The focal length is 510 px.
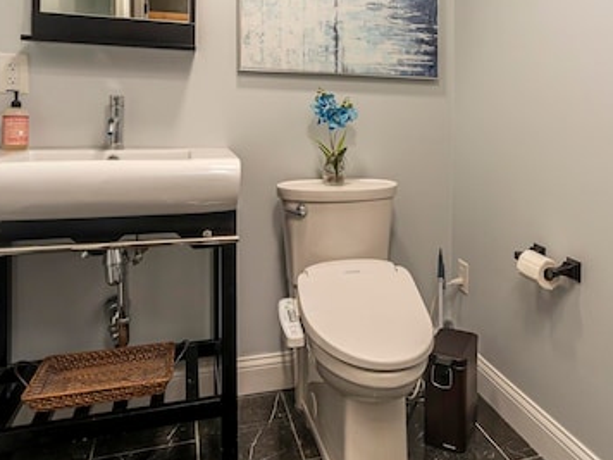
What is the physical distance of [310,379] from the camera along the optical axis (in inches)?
67.5

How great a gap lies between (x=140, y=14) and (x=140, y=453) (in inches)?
54.0

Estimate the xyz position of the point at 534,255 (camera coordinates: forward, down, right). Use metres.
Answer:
(1.43, 0.08, 0.67)

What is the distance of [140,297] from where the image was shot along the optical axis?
187 cm

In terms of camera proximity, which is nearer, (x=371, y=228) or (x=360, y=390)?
(x=360, y=390)

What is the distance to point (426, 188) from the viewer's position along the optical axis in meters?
2.01

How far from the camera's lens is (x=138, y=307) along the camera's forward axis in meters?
1.88

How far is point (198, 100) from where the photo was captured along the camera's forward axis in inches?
70.8

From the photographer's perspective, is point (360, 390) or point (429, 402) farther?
point (429, 402)

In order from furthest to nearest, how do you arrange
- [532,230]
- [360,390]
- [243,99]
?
1. [243,99]
2. [532,230]
3. [360,390]

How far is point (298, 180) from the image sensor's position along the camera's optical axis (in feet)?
6.20

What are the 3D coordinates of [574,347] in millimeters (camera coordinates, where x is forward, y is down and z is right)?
(1382, 330, 757)

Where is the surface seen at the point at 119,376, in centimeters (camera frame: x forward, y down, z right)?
(164, 42, -54)

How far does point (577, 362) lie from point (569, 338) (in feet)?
0.22

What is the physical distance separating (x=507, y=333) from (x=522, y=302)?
0.15 m

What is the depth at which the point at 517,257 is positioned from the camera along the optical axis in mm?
1585

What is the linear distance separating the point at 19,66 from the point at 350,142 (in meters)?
1.09

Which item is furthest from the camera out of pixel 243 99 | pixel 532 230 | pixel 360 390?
pixel 243 99

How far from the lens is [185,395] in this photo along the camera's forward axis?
188 centimetres

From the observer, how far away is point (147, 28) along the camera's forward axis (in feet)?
5.51

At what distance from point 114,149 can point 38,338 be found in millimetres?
661

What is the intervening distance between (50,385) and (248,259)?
686 mm
